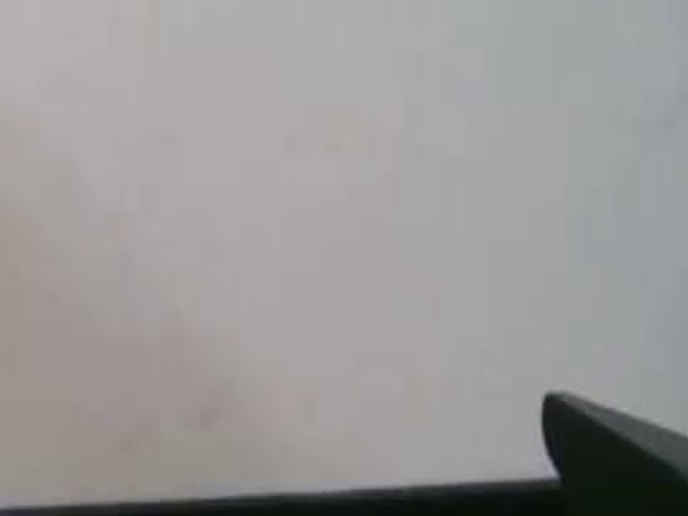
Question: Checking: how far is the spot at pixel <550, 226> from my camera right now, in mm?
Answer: Roughly 672 mm from the viewpoint.

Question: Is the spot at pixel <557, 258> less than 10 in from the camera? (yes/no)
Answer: No

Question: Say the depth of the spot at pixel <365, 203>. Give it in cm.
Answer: Approximately 63.4 cm.

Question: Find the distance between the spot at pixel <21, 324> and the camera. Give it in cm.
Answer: The depth is 59.4 cm.

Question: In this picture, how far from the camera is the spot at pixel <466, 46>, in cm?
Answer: It's about 62.1 cm away.

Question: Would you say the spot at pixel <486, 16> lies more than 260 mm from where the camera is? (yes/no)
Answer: Yes

